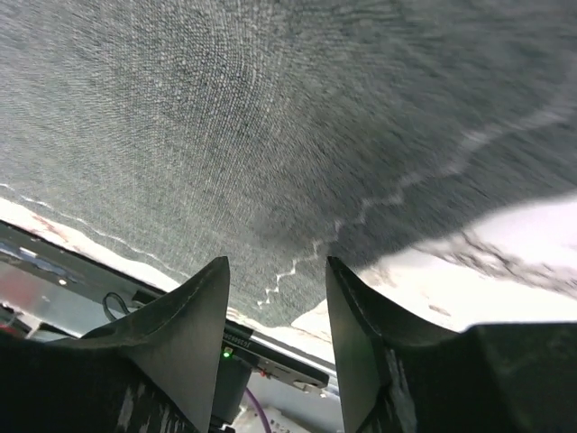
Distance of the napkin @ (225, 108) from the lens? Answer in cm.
10.9 cm.
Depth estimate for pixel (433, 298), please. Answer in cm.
15.8 cm.
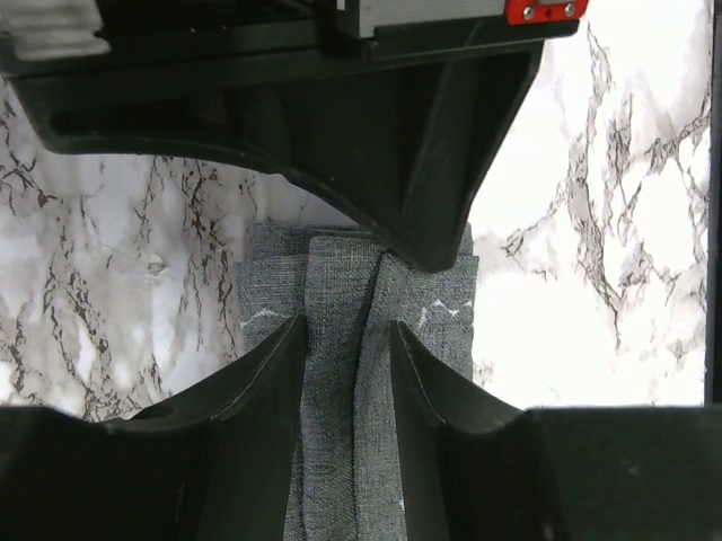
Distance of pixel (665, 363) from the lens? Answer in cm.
23.2 cm.
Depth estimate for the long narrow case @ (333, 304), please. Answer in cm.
14.9 cm.
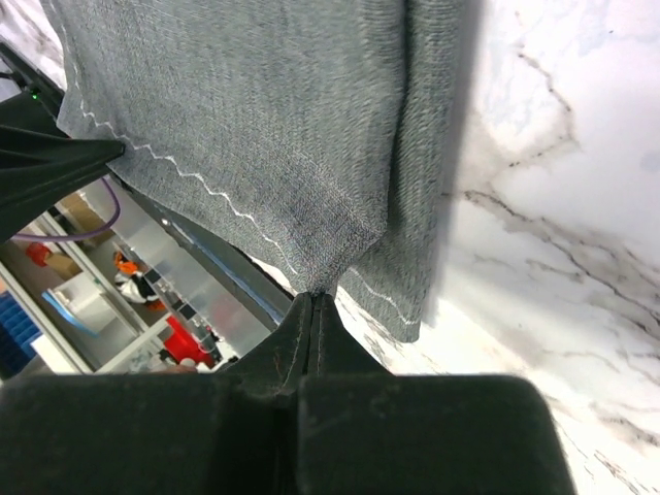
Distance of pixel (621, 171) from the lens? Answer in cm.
8.6 cm.
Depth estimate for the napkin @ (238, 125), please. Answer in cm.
16.7 cm.
